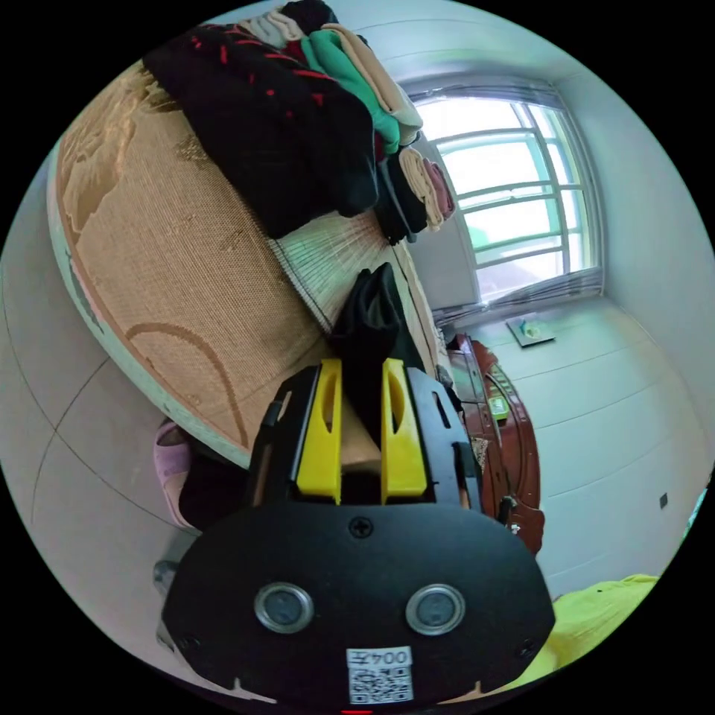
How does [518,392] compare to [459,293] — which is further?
[459,293]

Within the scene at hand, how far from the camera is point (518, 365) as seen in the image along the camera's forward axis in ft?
7.346

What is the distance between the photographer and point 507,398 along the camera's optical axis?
6.327 feet

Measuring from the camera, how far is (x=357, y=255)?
37.4cm

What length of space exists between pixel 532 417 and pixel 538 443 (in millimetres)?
307

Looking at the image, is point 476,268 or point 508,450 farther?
point 476,268

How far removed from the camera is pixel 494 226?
2.156 meters

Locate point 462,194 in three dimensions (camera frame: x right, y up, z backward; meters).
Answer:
(1.263, 2.142, -1.945)

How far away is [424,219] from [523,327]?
284.9cm

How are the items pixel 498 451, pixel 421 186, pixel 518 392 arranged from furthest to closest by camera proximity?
pixel 518 392 > pixel 498 451 > pixel 421 186

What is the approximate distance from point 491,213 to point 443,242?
83.8 centimetres

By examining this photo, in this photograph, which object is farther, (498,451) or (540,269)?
(540,269)

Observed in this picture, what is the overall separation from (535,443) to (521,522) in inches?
29.07

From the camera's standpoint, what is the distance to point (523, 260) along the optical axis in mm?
2329

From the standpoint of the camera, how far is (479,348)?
2.644 metres

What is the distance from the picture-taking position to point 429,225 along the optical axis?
2.468 ft

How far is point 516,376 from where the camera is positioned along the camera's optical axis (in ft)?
7.018

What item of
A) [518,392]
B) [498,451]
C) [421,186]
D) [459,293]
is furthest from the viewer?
[459,293]

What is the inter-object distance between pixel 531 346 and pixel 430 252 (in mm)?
1868

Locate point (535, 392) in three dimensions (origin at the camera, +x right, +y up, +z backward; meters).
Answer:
(1.916, -0.286, -1.864)

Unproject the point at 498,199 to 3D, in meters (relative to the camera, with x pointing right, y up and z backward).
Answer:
(1.760, 2.146, -1.858)

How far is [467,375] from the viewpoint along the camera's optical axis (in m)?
2.176

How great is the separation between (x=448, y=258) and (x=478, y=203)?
872 mm
